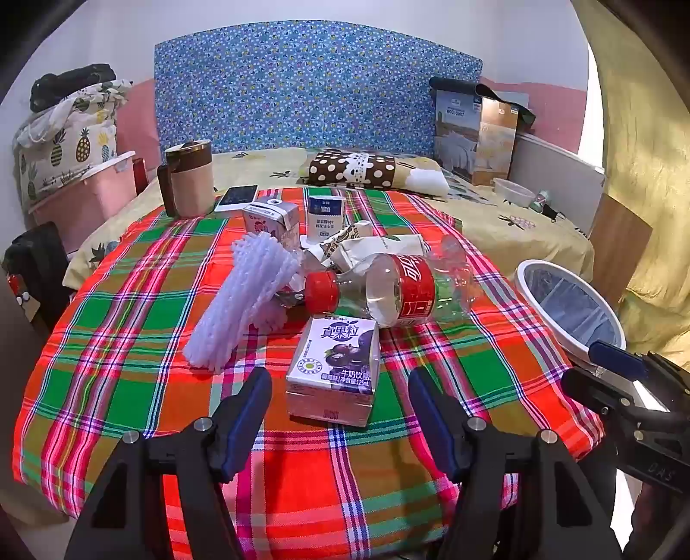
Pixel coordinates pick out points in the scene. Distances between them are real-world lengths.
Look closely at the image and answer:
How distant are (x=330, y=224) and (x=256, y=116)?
1290 millimetres

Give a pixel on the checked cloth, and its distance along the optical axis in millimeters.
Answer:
[129,366], 174 millimeters

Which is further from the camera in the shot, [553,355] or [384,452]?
[553,355]

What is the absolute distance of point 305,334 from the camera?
0.177 metres

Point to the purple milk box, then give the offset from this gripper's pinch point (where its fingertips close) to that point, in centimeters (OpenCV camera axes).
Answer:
[334,370], offset (-0.4, 0.5, 2.0)

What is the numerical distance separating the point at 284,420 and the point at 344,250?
0.159 m

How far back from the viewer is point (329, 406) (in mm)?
149

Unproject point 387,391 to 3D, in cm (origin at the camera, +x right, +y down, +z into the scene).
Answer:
(3.3, 6.5, 18.6)

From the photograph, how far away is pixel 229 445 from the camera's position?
2.68 inches

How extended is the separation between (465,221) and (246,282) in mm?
703

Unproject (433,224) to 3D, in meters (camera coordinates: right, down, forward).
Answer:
(0.152, -0.131, 0.415)

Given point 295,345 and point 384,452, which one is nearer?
point 384,452

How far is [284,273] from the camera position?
0.641 feet

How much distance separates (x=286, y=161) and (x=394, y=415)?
119.4 cm

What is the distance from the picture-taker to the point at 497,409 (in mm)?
171

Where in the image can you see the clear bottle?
(400, 293)

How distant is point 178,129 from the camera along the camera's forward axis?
1.028 metres

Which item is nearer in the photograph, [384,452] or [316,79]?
[384,452]

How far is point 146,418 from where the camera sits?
144 millimetres

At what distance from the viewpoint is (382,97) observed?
115.5cm
